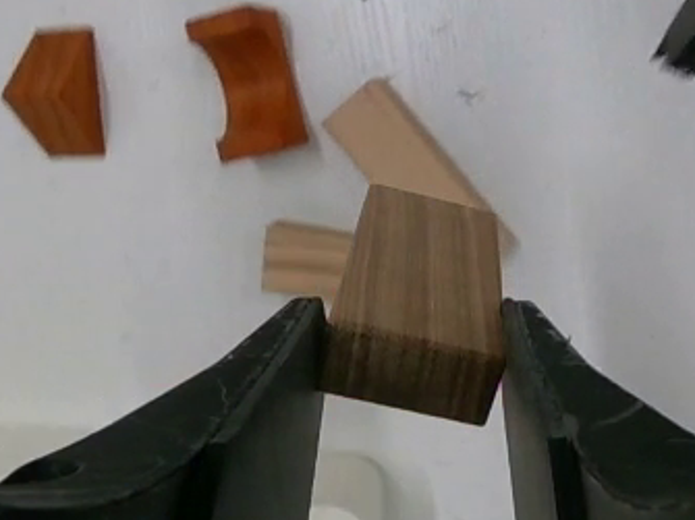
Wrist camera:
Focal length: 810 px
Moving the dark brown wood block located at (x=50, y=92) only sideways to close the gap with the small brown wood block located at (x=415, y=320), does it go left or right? right
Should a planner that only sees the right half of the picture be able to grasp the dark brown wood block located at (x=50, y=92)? no
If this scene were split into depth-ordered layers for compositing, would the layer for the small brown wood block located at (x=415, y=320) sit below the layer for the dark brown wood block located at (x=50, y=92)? no
